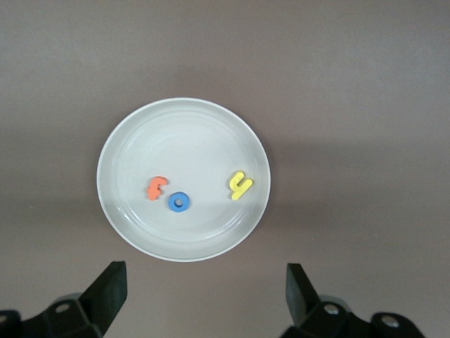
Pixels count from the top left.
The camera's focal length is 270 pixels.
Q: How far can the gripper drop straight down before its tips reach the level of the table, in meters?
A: 0.184
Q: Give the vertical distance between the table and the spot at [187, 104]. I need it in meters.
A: 0.017
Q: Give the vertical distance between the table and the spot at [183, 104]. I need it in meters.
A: 0.017
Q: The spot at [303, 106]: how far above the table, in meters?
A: 0.000
